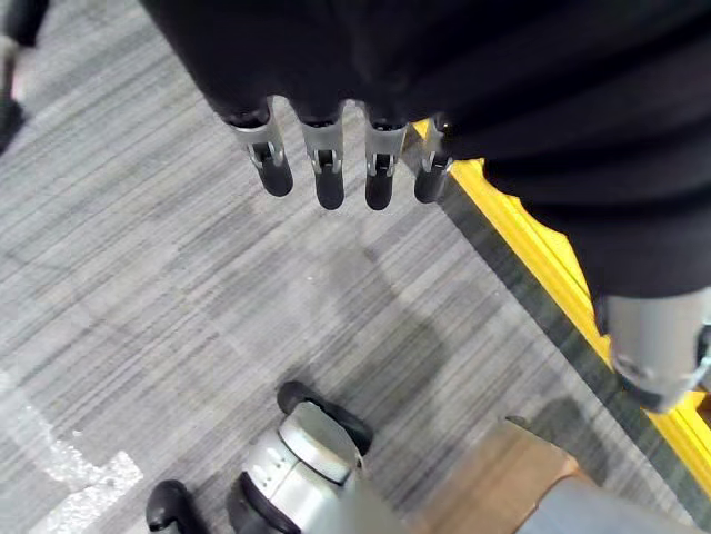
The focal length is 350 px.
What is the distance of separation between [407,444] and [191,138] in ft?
2.15

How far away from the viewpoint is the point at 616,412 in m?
0.65

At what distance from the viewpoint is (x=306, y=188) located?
632mm

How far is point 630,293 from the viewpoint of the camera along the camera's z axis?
0.07 metres

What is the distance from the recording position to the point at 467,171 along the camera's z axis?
0.51 meters

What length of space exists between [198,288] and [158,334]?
0.314 ft

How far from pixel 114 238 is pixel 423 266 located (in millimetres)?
532

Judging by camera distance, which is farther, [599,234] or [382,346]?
[382,346]

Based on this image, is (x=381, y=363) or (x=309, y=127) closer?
(x=309, y=127)

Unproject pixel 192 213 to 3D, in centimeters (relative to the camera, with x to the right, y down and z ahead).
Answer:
(-29.2, -12.5, 60.0)

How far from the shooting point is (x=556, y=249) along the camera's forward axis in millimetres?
459

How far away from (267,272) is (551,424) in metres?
0.58

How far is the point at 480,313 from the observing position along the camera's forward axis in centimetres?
64.6

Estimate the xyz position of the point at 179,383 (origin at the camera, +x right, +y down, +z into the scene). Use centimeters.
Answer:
(-29.8, 16.0, 56.6)

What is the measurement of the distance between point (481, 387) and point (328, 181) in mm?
561

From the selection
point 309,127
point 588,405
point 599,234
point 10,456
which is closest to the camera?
point 599,234

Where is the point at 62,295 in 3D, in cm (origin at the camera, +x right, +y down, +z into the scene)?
(-48.1, 1.7, 55.7)

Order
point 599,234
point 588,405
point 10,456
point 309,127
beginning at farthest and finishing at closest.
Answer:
point 588,405 > point 10,456 > point 309,127 > point 599,234

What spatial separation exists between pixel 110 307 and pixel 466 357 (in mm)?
610

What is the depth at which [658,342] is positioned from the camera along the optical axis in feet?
0.24

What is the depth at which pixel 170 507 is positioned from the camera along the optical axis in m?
0.53

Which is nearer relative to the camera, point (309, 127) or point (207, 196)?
point (309, 127)

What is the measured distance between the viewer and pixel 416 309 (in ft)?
2.08
